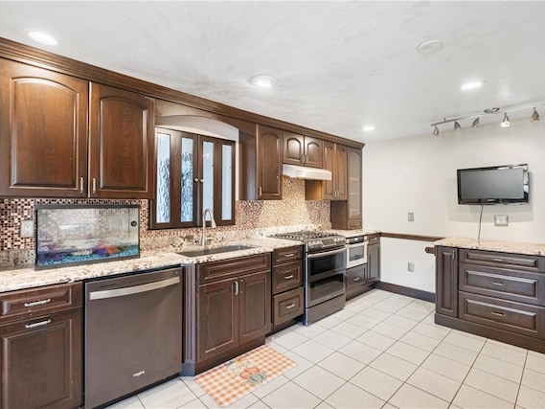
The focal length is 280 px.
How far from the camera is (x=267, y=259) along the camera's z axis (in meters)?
2.75

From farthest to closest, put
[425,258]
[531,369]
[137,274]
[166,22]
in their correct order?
1. [425,258]
2. [531,369]
3. [137,274]
4. [166,22]

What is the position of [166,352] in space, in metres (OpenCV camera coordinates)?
(-0.79, 1.10, 2.11)

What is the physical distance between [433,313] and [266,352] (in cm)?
221

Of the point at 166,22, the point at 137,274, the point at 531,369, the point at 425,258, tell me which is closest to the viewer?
the point at 166,22

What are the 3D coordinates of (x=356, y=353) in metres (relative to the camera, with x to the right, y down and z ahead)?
(0.76, 1.35, 2.56)

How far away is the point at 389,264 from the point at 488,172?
1.79 meters

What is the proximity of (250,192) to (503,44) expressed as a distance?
2343 mm

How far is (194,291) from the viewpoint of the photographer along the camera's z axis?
2223 mm

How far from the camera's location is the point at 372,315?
3412 millimetres

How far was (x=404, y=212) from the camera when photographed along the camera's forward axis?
414 centimetres

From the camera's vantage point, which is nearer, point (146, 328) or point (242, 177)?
point (146, 328)

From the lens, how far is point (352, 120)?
329 centimetres

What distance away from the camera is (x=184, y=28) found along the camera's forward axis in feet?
5.13

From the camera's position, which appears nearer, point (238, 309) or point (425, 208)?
point (238, 309)

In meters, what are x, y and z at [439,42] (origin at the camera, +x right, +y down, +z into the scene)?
(0.99, -0.96, 1.67)

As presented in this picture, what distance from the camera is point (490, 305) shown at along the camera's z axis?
2857 mm

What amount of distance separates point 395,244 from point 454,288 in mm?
1216

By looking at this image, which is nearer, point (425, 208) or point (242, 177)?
point (242, 177)

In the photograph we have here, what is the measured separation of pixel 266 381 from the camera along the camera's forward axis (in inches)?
85.6

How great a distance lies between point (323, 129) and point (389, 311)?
97.2 inches

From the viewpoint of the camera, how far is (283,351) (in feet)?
8.63

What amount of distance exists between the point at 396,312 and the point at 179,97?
342 centimetres
